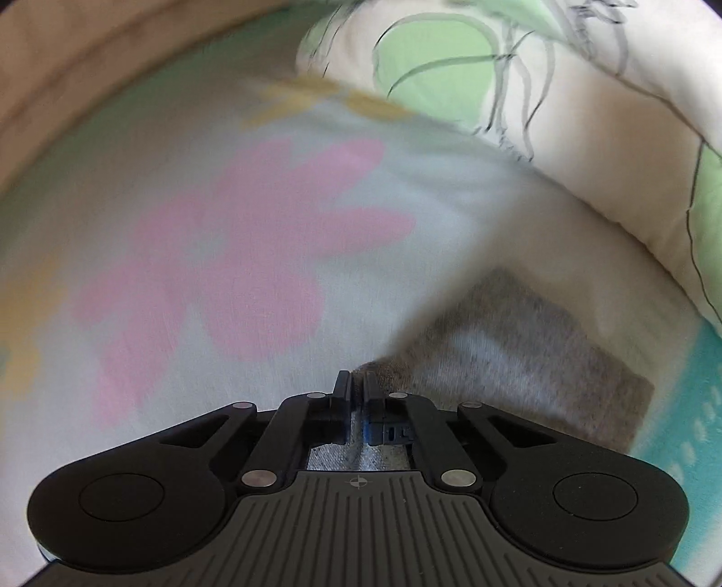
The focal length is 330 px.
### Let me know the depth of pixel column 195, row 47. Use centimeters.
65.8

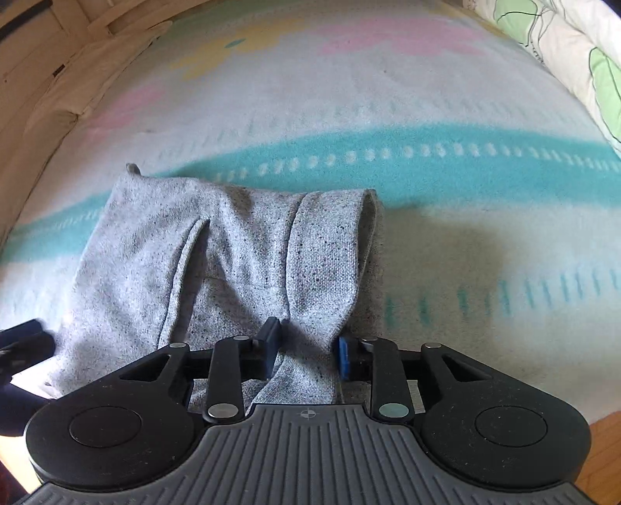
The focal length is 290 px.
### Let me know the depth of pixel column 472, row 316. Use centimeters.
17.5

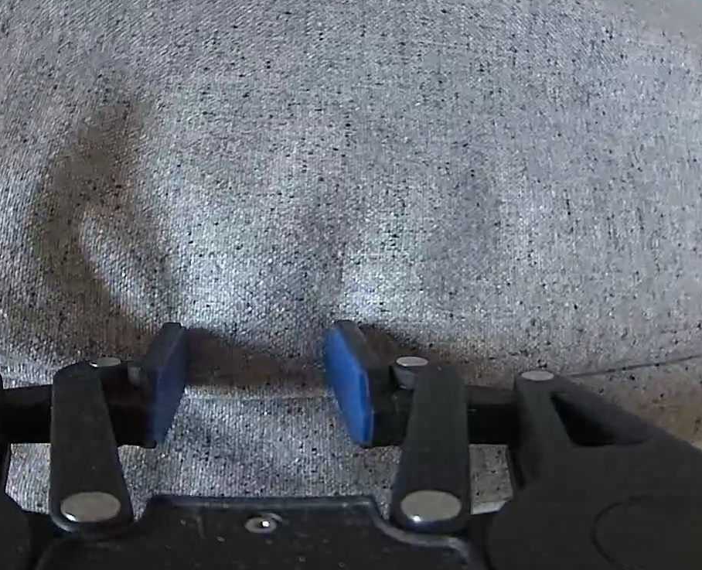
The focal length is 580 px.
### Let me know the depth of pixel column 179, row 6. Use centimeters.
17.9

